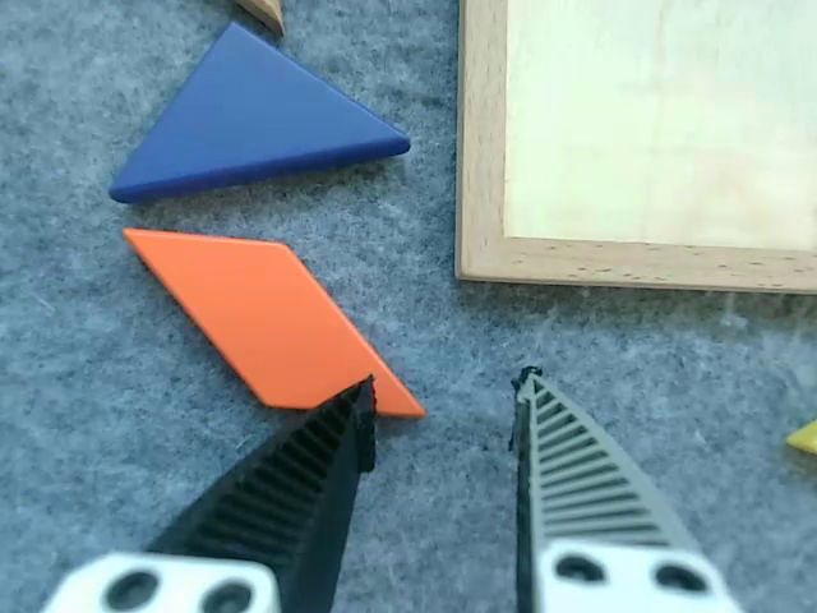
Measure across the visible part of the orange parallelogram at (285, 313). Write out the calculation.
True size: about 2.5 cm
Edge pixels: (227, 362), (320, 284)
Size in the image = sqrt((320 - 227)^2 + (362 - 284)^2) = 121 px
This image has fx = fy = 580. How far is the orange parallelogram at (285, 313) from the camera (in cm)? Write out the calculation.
Depth = focal length * true size / size in the image = 580 * 2.5 / 121 = 12.0 cm
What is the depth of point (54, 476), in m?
0.125
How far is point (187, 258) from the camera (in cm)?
12.1
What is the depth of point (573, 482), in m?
0.084
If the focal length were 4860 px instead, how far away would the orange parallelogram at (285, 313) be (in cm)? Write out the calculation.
Depth = focal length * true size / size in the image = 4860 * 2.5 / 121 = 100.4 cm
